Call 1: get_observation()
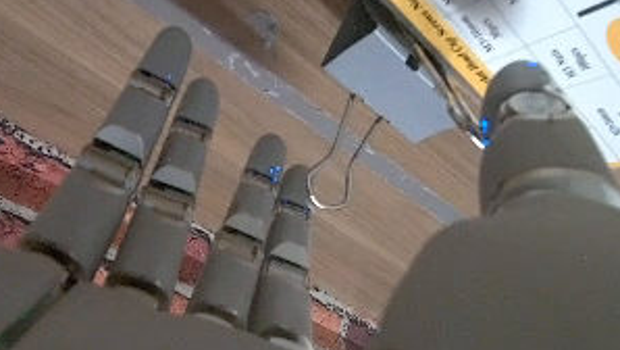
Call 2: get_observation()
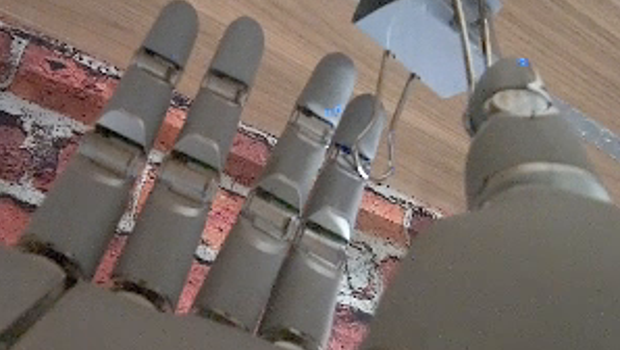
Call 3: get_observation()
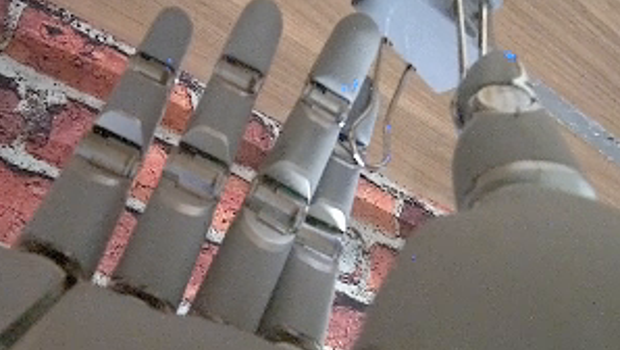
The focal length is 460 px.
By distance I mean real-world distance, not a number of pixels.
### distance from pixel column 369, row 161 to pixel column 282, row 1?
About 28.2 cm.

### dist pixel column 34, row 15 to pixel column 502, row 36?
About 38.7 cm.

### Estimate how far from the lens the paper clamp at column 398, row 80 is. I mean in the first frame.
The camera is 17.2 cm from the paper clamp at column 398, row 80.

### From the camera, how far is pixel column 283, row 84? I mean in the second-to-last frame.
Its depth is about 38.1 cm.

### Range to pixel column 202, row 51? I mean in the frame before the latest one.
It's 35.6 cm away.

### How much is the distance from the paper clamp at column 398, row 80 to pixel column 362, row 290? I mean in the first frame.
Around 37.5 cm.

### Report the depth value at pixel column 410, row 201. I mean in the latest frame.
Roughly 61.2 cm from the viewpoint.

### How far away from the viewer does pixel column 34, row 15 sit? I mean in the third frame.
Roughly 40.6 cm from the viewpoint.

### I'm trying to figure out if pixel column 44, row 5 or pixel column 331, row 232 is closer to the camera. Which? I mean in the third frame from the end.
Pixel column 44, row 5 is in front.

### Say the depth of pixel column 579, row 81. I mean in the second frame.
I'd estimate 28.8 cm.

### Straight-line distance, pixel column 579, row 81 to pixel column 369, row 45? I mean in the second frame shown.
11.7 cm

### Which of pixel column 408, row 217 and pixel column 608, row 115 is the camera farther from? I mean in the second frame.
That's pixel column 408, row 217.

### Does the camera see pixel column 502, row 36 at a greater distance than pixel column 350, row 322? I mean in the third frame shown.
no

